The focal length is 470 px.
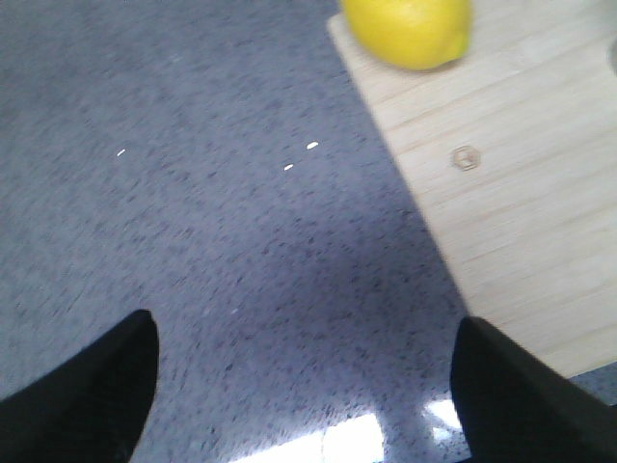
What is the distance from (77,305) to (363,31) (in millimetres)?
274

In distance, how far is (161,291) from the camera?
1.107ft

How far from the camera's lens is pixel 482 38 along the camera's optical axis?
323 mm

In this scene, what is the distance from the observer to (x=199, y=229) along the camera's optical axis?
0.345 m

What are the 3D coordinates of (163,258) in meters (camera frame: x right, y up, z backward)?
(-0.105, -0.033, -0.344)

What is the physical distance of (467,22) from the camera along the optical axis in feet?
0.926

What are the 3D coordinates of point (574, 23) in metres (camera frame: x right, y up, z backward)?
(0.173, 0.123, -0.314)

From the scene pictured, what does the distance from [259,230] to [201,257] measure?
4.6 centimetres

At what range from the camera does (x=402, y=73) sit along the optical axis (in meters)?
0.327

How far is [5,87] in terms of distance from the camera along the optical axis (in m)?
0.410

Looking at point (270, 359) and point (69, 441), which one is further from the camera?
point (270, 359)

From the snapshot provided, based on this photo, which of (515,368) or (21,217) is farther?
(21,217)

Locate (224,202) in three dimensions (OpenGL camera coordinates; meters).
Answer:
(-0.062, 0.008, -0.347)

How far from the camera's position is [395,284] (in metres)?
0.310

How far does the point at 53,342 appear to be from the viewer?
342 mm

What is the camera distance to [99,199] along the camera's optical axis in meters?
0.366

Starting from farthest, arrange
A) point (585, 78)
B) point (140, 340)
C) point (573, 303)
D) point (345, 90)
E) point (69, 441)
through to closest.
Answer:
point (345, 90), point (585, 78), point (573, 303), point (140, 340), point (69, 441)

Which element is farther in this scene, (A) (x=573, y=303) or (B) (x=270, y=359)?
(B) (x=270, y=359)

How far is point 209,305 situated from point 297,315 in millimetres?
62

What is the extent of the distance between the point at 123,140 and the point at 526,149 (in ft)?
0.959

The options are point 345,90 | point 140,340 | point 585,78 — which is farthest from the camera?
point 345,90

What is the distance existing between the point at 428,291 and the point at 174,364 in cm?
17.6

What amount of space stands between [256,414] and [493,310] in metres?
0.160
